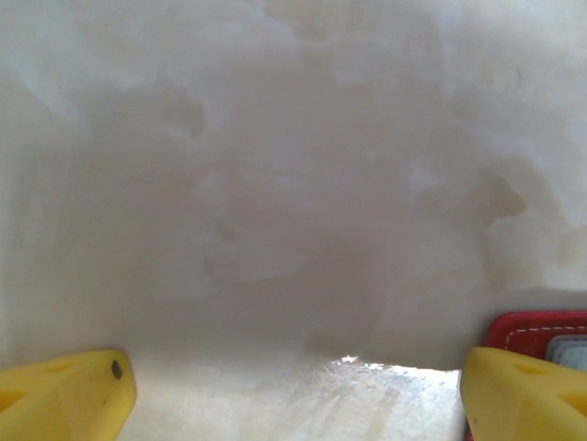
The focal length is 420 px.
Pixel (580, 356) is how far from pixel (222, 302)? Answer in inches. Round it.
3

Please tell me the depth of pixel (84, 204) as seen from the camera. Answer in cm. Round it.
8

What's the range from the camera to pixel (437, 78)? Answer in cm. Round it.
8

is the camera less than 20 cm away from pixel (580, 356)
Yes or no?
yes

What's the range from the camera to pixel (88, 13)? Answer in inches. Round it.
3

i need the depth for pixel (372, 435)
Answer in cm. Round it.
10

